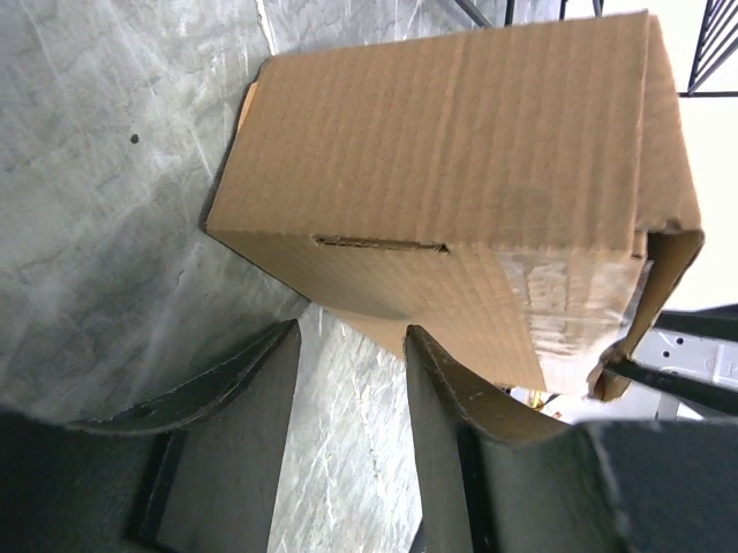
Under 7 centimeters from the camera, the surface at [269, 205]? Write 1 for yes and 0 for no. 0
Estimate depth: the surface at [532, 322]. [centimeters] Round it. 12 centimeters
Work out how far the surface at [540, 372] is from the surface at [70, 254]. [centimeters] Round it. 16 centimeters
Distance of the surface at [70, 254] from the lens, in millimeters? 86 millimeters
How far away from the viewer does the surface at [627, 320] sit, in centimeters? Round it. 11 centimeters
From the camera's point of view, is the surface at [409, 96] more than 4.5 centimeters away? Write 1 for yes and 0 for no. 1
